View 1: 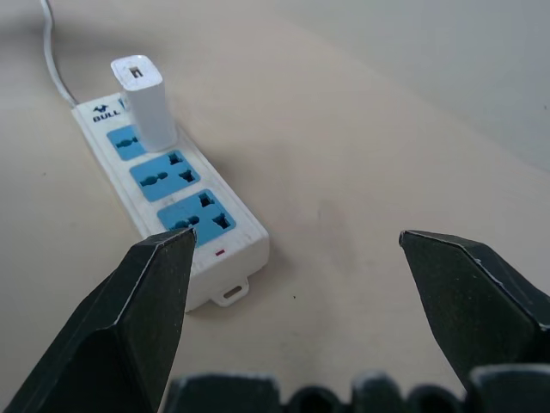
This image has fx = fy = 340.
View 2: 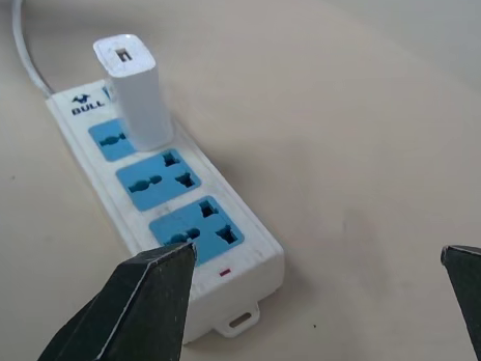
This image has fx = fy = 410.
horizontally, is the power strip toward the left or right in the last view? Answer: left
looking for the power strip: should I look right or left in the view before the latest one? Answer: left
